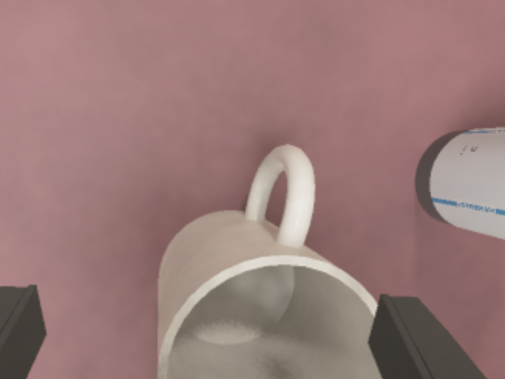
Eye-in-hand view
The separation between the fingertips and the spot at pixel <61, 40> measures 7.0 in.
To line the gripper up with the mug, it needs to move 1.2 in to the right.
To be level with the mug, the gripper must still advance 4.0 in.
